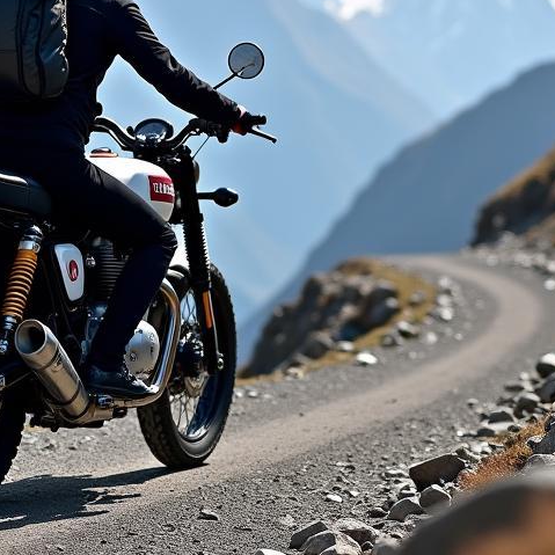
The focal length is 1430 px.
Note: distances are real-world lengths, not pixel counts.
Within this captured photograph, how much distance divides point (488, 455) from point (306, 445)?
2.56 metres

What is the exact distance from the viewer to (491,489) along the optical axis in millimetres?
4362

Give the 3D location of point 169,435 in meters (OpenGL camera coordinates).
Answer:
(-0.85, -1.24, -11.31)

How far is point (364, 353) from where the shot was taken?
77.6 ft

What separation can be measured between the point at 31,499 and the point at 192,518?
55.8 inches

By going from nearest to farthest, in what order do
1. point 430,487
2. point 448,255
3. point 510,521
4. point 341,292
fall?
point 510,521
point 430,487
point 341,292
point 448,255

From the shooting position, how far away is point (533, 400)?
15248mm

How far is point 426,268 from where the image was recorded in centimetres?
5321

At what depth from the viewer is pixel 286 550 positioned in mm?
8823

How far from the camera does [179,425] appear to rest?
1184 cm

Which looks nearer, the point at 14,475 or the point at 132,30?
the point at 132,30

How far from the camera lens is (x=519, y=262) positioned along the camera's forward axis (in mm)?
56714

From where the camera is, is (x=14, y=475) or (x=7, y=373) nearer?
(x=7, y=373)

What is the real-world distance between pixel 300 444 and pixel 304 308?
36186 millimetres

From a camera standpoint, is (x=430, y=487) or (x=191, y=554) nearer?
(x=191, y=554)

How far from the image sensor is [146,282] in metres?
9.93

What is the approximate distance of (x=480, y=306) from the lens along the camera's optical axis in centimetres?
3577

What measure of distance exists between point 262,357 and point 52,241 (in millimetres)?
39646

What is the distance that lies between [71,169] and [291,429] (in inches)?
232

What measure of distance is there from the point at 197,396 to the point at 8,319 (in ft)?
10.6

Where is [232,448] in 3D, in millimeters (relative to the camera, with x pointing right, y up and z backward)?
(-415, -1558, -13122)

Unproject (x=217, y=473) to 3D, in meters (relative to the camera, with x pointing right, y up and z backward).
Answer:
(-0.48, -1.55, -11.46)

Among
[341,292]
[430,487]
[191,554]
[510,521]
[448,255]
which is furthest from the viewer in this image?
[448,255]
